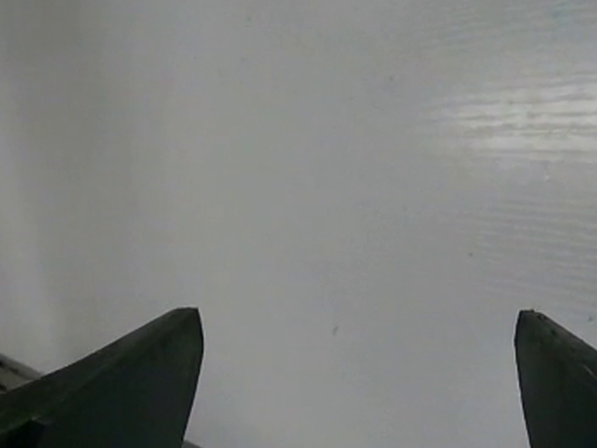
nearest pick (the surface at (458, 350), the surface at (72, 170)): surface at (458, 350)
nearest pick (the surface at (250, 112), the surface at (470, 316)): surface at (470, 316)
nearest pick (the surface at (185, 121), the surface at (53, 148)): surface at (185, 121)
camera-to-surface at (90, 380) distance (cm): 10.2
